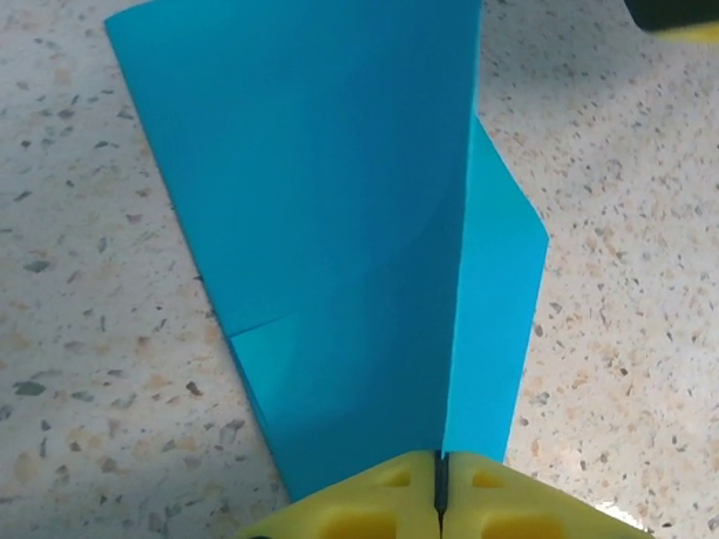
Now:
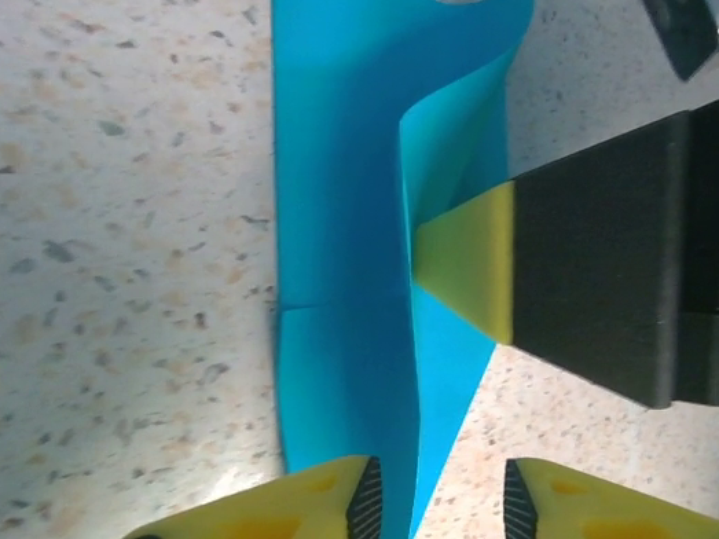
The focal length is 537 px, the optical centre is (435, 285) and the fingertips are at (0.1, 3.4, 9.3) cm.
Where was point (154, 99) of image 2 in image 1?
[66, 224]
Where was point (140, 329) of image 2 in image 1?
[135, 422]
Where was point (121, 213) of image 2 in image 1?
[74, 330]
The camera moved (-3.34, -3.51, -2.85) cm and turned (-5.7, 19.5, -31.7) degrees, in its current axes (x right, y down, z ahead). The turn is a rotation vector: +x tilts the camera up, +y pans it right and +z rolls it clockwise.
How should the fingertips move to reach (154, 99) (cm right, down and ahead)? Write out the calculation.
Same point in image 1: (66, 224)
Lens distortion: small
With the camera's turn undone = (66, 224) rotated by (5.7, -19.5, 31.7) degrees = (-158, -190)
Disparity in x = -158 - 154 = -312 px
Pixels from centre = -158 - 435 = -593 px
Depth = (focal length * move right - pixels from centre * move ahead) / disparity = (537 * (-3.34) - (-593) * (-2.85)) / (-312) = (-1793.58 - 1690.05) / (-312) = -3483.63 / (-312) = 11.2 cm
Right of the camera = (x - centre x) * depth / focal length = (154 - 435) * 11.2 / 537 = -5.9 cm
Down from the camera = (y - centre y) * depth / focal length = (99 - 285) * 11.2 / 537 = -3.9 cm
From the fingertips = (right, down, depth) - fingertips = (-5.9, -3.9, 11.2) - (0.1, 3.4, 9.3) = (-6.0, -7.3, 1.9) cm
Is that point where the fingertips would close? no
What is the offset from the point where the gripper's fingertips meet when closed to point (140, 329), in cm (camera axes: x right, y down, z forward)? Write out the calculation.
Same point in image 1: (135, 422)
Lens distortion: small
With the camera's turn undone = (135, 422) rotated by (5.7, -19.5, 31.7) degrees = (-190, 109)
Disparity in x = -190 - 140 = -330 px
Pixels from centre = -190 - 435 = -625 px
Depth = (focal length * move right - pixels from centre * move ahead) / disparity = (537 * (-3.34) - (-625) * (-2.85)) / (-330) = (-1793.58 - 1781.25) / (-330) = -3574.83 / (-330) = 10.8 cm
Right of the camera = (x - centre x) * depth / focal length = (140 - 435) * 10.8 / 537 = -5.9 cm
Down from the camera = (y - centre y) * depth / focal length = (329 - 285) * 10.8 / 537 = 0.9 cm
From the fingertips = (right, down, depth) - fingertips = (-5.9, 0.9, 10.8) - (0.1, 3.4, 9.3) = (-6.0, -2.5, 1.5) cm
Is that point where the fingertips would close? no
